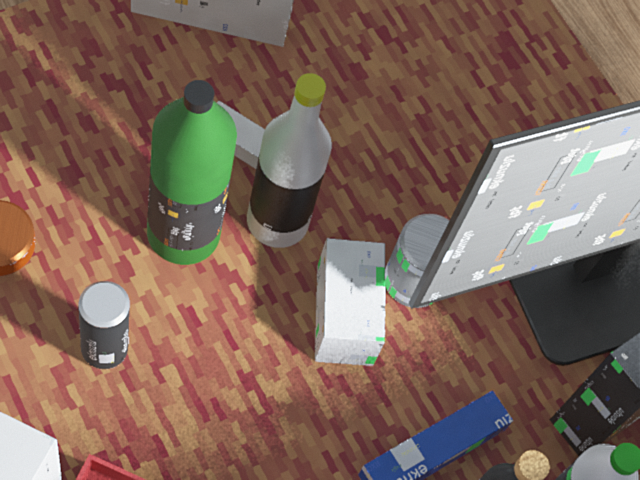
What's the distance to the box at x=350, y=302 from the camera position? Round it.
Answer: 5 feet
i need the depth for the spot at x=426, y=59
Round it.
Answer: 6 feet
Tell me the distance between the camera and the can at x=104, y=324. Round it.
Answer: 5 feet
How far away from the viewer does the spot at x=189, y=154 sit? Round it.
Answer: 4 feet
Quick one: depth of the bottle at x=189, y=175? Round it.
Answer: 5 feet
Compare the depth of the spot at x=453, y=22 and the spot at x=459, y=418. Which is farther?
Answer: The spot at x=453, y=22
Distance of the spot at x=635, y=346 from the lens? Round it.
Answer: 5 feet
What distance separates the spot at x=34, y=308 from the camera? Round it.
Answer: 5 feet
